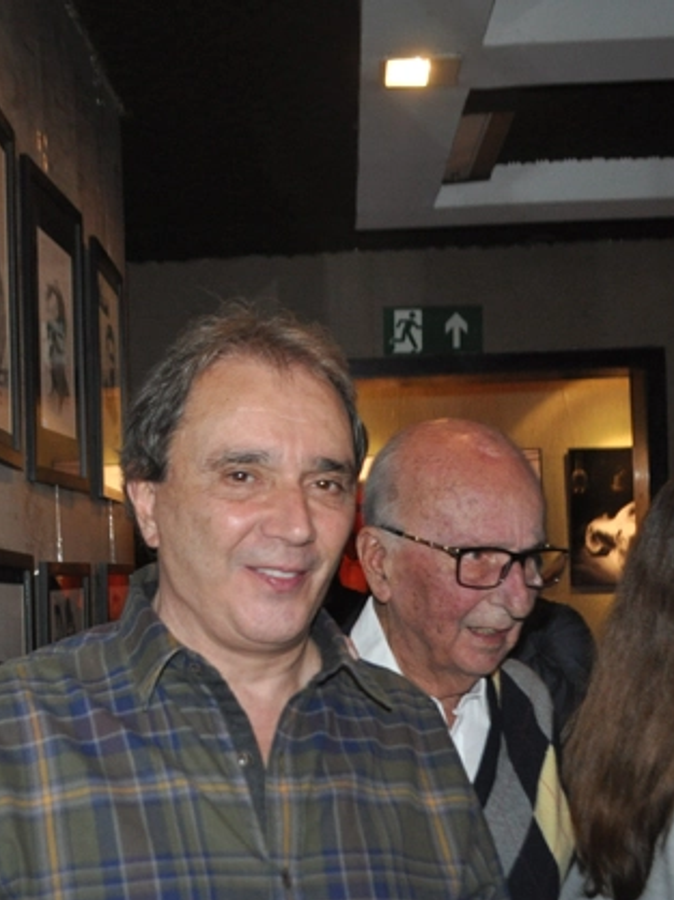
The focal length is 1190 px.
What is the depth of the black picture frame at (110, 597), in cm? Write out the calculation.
Edges: (113, 563), (108, 622)
True size ≈ 16.8 cm
Apparent size = √((113 - 108)² + (622 - 563)²) = 59 px
Distance from the camera = focal length · true size / apparent size = 1190 · 16.8 / 59 = 338.8 cm
